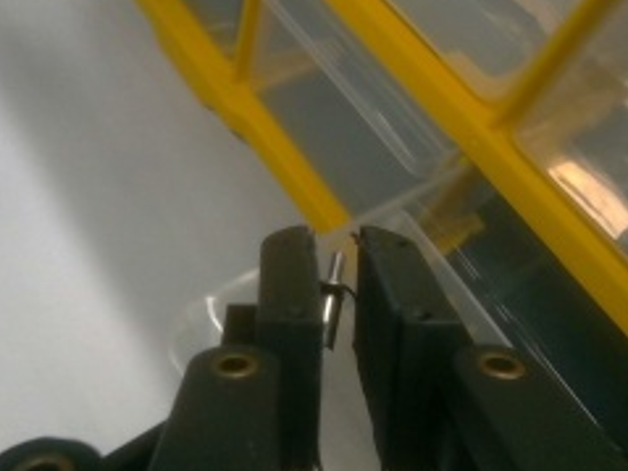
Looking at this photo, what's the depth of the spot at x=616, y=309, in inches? 6.4 in
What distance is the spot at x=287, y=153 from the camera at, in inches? 10.8 in
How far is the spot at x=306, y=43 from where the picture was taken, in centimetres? 21.2 cm
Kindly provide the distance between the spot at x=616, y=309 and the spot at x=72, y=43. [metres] 0.287 m
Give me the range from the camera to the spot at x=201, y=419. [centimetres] 6.0 cm
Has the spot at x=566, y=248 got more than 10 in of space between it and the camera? no
